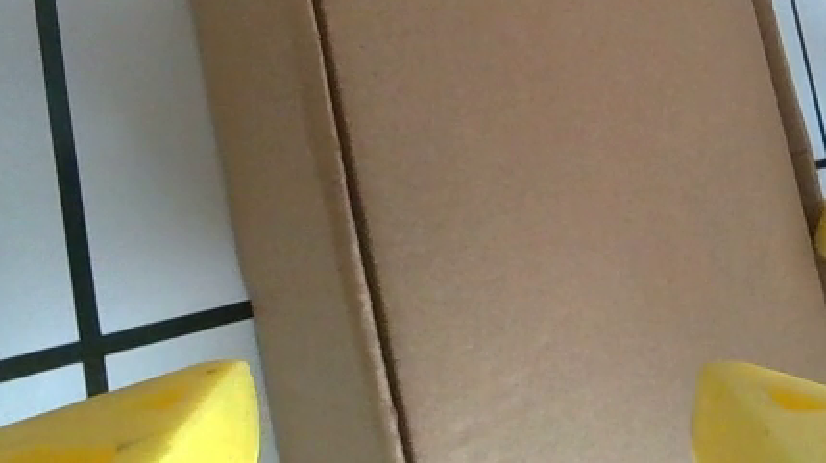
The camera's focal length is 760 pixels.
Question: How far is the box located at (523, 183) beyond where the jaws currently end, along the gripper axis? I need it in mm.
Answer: Close to 64 mm.

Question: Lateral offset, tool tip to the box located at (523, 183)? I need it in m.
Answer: My estimate is 0.011 m to the right.

